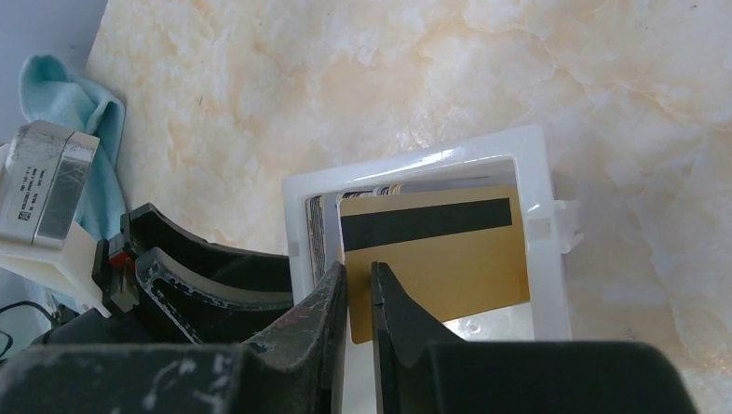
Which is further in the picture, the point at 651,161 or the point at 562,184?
the point at 562,184

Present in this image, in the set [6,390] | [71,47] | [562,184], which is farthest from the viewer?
[71,47]

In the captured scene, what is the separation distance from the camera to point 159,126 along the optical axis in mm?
399

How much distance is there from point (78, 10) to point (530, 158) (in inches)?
21.69

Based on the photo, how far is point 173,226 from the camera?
227 mm

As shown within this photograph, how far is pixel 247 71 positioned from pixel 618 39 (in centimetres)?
25.8

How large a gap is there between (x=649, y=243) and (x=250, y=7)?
1.039ft

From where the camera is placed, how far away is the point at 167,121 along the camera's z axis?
15.42 inches

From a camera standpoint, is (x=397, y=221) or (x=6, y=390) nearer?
(x=6, y=390)

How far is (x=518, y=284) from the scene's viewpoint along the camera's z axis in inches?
6.29

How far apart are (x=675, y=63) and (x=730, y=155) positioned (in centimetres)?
4.5

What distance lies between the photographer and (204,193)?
1.185ft

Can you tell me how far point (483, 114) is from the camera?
0.723ft

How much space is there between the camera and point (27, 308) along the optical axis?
578 mm

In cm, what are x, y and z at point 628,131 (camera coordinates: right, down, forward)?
(12.1, -3.5, 18.3)

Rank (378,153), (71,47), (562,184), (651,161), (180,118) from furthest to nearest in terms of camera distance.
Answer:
(71,47), (180,118), (378,153), (562,184), (651,161)

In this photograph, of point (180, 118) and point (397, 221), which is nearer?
point (397, 221)

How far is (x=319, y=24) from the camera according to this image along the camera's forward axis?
11.16 inches

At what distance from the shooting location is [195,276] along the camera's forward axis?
6.80 inches

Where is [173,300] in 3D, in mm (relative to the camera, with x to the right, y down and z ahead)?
(-76, 37, 158)

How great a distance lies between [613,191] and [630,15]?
8.1 centimetres

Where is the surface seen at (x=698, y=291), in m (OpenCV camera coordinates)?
(0.144, 0.037, 0.169)
